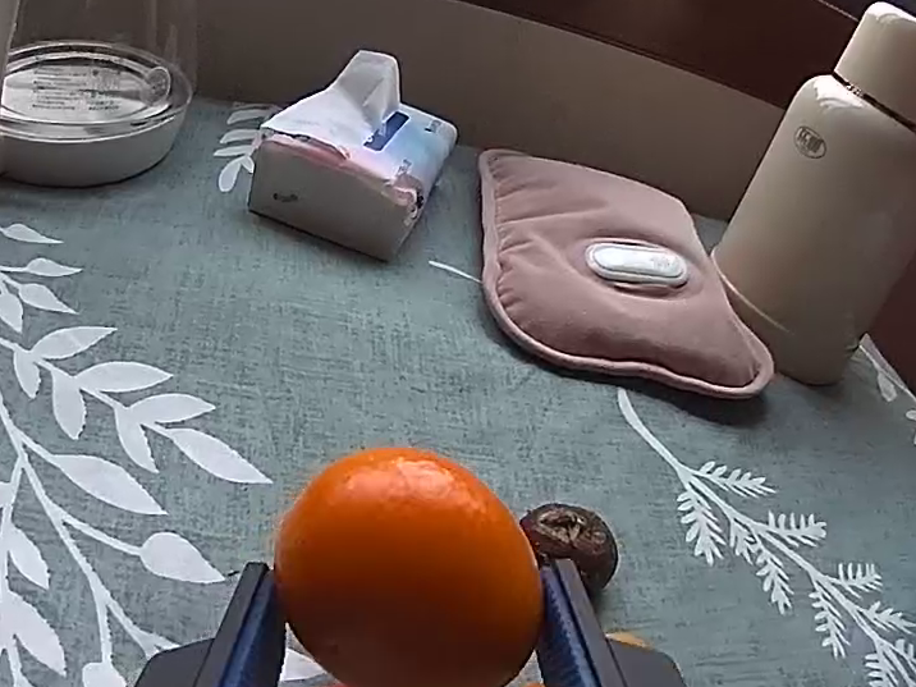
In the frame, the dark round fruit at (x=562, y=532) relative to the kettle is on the right.
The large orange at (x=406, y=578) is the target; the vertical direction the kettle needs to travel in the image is down.
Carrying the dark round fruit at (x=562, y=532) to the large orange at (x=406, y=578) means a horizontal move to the left in the frame.
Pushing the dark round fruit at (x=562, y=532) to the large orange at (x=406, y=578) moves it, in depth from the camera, closer
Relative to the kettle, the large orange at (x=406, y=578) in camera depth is closer.
